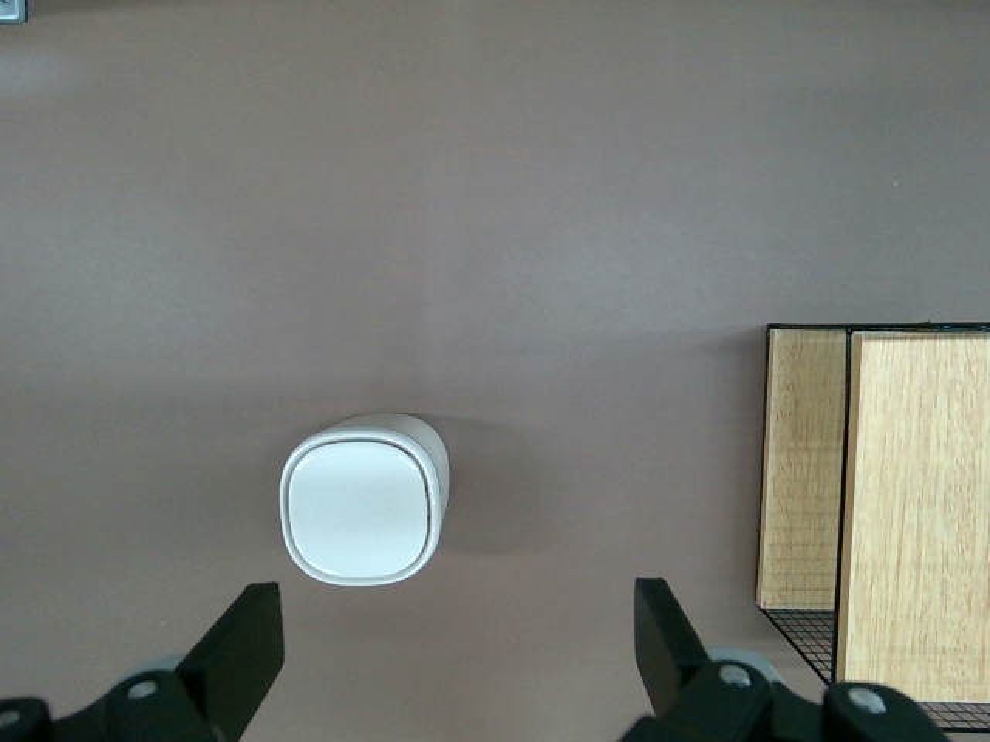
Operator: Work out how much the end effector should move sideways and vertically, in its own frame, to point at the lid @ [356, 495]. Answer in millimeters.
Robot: left: 111 mm, down: 90 mm
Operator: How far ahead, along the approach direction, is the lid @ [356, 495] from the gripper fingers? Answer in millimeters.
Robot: roughly 322 mm
